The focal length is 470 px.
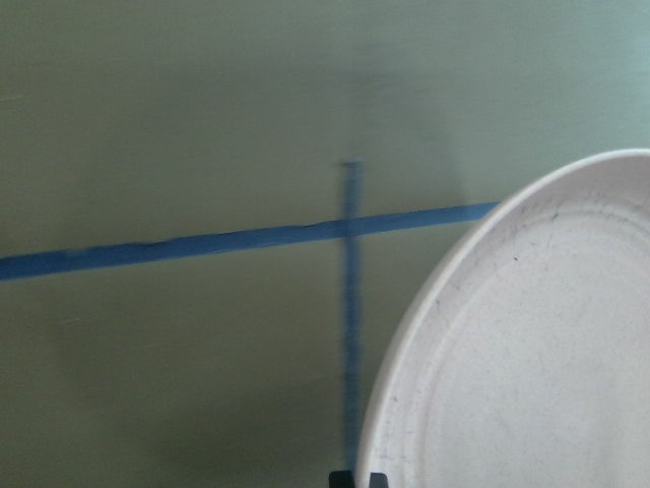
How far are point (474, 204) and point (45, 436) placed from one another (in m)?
0.25

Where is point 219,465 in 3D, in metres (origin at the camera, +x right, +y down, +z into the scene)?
(-0.053, 0.110, 0.239)

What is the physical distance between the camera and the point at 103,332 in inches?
8.33

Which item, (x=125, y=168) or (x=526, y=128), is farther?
(x=526, y=128)

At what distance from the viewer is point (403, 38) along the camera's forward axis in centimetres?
25.6

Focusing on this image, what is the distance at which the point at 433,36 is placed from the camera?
26.4 centimetres

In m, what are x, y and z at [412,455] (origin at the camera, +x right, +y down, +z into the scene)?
(0.032, 0.077, 0.173)

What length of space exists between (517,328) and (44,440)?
20.9cm

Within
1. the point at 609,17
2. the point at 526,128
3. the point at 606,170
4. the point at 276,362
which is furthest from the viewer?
the point at 609,17

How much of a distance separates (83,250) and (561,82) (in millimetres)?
298

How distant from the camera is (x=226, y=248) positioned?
0.23 m

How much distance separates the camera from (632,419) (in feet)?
0.71

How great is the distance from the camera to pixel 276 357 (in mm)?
246

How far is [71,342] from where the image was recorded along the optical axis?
0.21 metres

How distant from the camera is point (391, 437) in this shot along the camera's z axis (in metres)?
0.17

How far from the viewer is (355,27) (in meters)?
0.24

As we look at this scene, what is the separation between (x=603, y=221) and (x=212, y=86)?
185 millimetres

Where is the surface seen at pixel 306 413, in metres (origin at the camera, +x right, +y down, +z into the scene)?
(-0.010, 0.090, 0.255)

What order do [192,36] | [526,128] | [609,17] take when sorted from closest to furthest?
[192,36], [526,128], [609,17]

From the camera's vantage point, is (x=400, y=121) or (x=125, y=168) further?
(x=400, y=121)

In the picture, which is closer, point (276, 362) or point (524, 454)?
point (524, 454)

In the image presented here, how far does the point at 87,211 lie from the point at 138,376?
0.257 ft

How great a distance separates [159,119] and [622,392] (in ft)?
0.80
